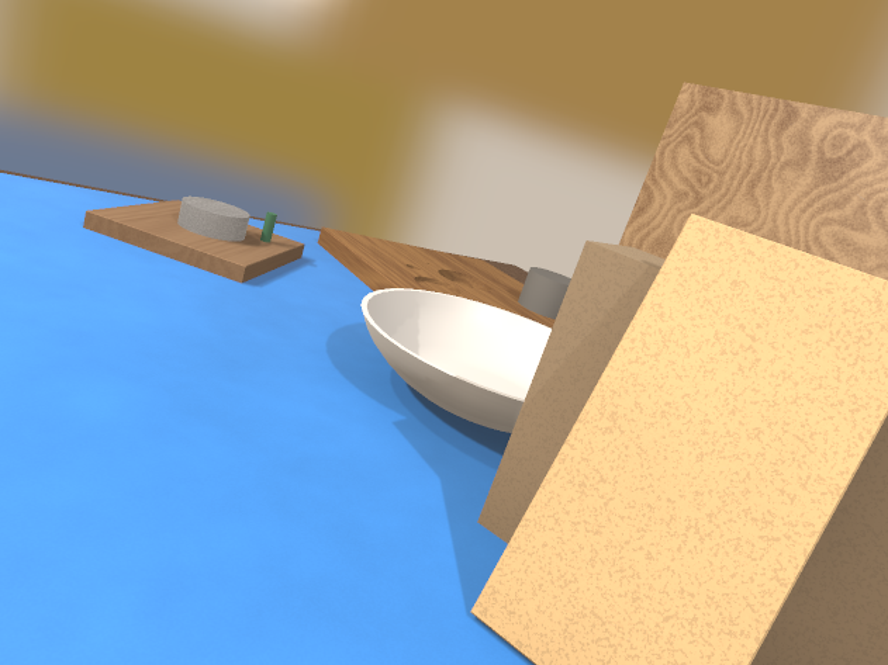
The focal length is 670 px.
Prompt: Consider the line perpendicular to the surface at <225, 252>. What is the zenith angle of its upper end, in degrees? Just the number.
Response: 2

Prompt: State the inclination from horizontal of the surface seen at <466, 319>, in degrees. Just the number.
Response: 50

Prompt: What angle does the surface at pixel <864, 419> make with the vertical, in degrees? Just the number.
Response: 20

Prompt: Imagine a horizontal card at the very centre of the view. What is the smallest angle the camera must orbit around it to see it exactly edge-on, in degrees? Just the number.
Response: 16

